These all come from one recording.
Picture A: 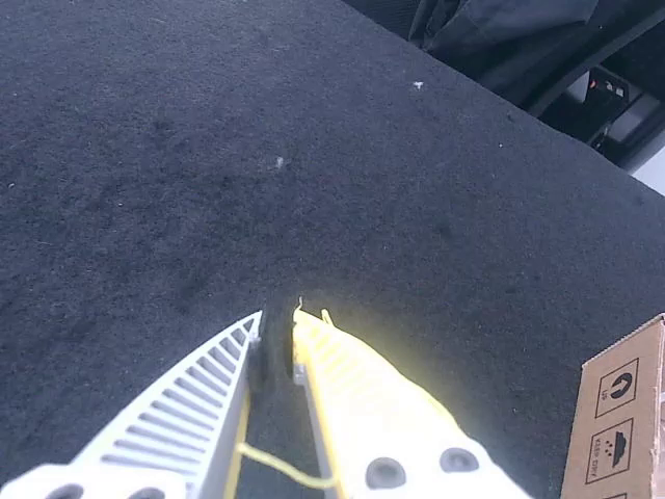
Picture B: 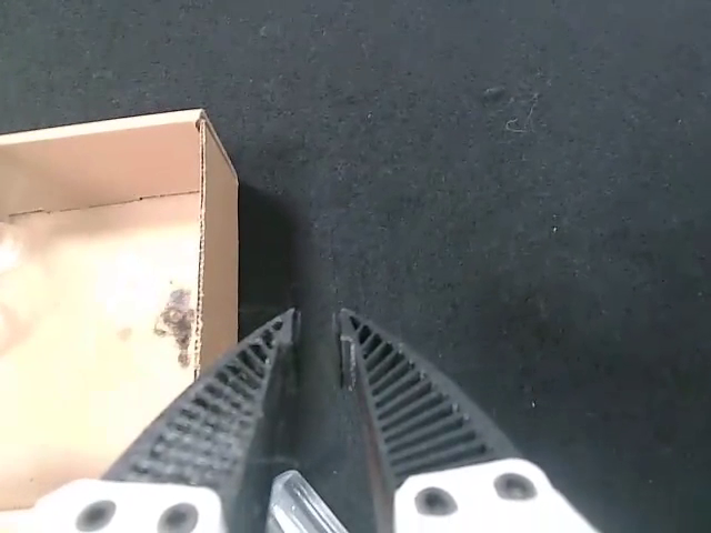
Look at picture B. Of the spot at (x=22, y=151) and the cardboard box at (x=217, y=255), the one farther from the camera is the spot at (x=22, y=151).
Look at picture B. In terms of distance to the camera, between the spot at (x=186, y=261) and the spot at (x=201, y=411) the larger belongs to the spot at (x=186, y=261).
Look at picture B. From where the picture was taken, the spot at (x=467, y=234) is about 230 millimeters away.
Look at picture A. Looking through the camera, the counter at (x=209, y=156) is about 247 millimeters away.
